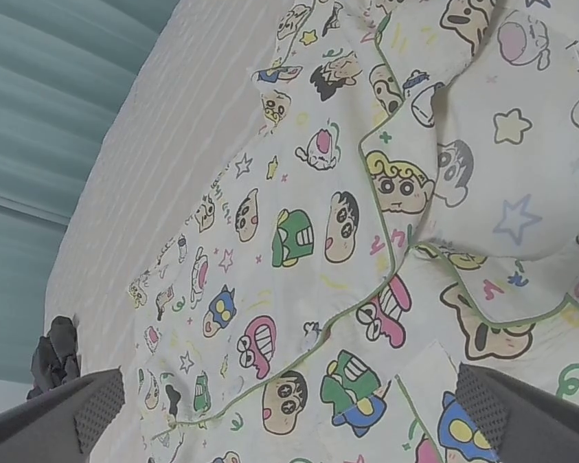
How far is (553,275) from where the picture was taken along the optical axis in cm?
13.8

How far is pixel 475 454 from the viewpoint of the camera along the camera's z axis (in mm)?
148

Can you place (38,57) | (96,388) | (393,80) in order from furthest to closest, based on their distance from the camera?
(38,57), (393,80), (96,388)

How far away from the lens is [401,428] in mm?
187

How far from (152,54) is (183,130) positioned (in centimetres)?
73.1

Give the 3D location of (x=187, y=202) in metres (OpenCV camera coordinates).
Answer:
(-0.140, -0.039, 0.476)

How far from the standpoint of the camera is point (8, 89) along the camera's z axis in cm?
115.7

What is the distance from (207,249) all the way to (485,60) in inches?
12.75

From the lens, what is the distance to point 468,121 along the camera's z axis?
0.630 ft

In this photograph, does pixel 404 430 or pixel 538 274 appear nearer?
pixel 538 274

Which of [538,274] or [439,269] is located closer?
[538,274]

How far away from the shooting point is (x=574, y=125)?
147 millimetres

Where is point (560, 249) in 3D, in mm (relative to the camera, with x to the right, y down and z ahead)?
(128, 10, 144)

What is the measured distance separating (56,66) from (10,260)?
1098 millimetres

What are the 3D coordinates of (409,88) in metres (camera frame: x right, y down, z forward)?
(0.080, -0.094, 0.217)

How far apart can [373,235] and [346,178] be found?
0.158 feet

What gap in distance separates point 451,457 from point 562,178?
151 mm

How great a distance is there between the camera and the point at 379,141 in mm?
227

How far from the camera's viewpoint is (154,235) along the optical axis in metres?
0.55

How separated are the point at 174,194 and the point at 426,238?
410 millimetres

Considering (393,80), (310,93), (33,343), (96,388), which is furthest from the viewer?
(33,343)

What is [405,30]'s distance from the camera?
218 mm

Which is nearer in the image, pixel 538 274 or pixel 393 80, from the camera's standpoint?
pixel 538 274
